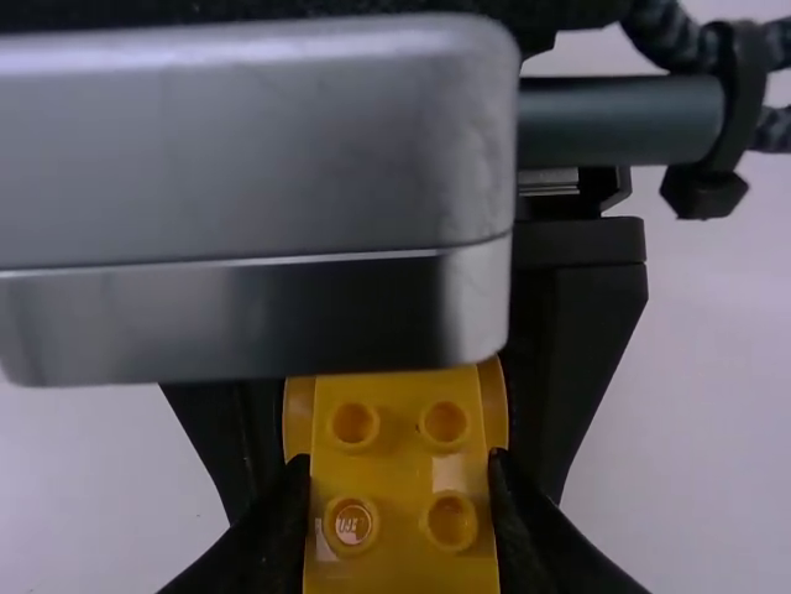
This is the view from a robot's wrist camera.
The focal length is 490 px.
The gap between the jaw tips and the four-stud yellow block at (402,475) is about 0.01 m.
